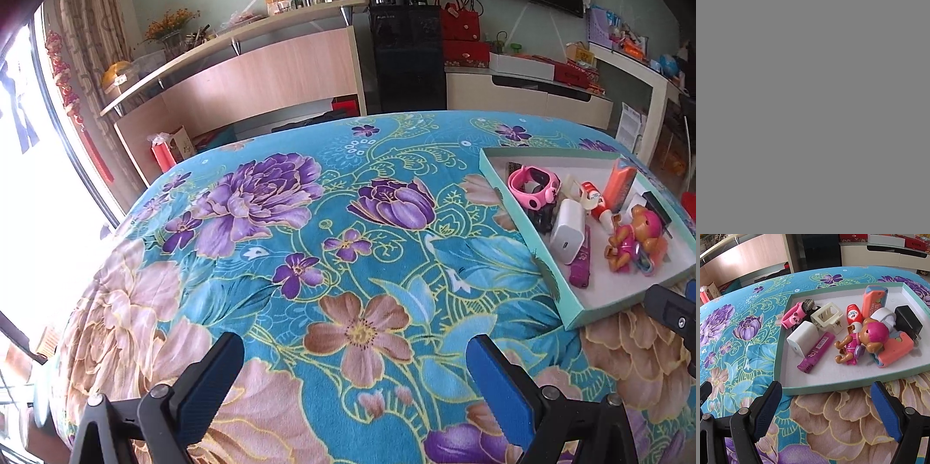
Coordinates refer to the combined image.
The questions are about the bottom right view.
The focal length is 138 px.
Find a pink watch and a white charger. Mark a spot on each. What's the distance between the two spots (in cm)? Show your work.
Pink watch: pixel (792, 316), depth: about 21.5 cm
White charger: pixel (801, 336), depth: about 19.6 cm
Gap in the image plane: about 3.8 cm
Depth gap = 21.5 - 19.6 = 1.9 cm
Straight-line distance = sqrt(gap in the image plane^2 + depth gap^2) = sqrt(3.8^2 + 1.9^2) = 4.2 cm
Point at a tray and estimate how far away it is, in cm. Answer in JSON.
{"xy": [826, 389], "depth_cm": 16.8}
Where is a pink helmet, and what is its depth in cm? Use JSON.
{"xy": [879, 332], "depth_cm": 16.4}
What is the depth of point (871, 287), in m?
0.202
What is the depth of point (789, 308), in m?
0.290
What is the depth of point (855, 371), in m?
0.194
